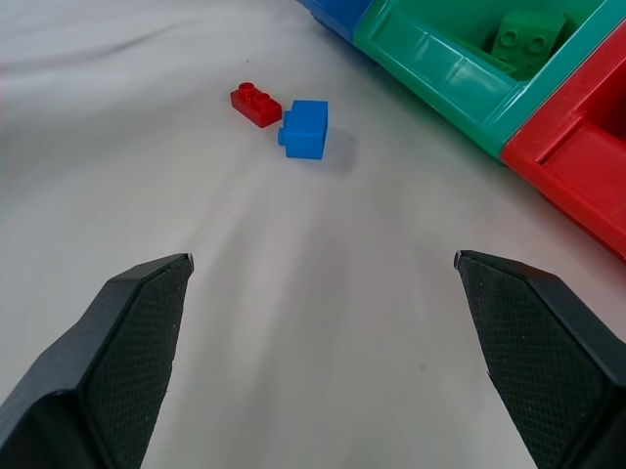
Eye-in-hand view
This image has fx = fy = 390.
So how far away from us is the red block at [248, 100] in this picture, in centimeters? Round it. Number only. 23
What's the minimum gripper opening that fits around the red block at [248, 100], in centimeters? Round it. Number only. 2
Along its longest axis, how long is the red block at [248, 100], in centimeters? Round it. Number only. 3
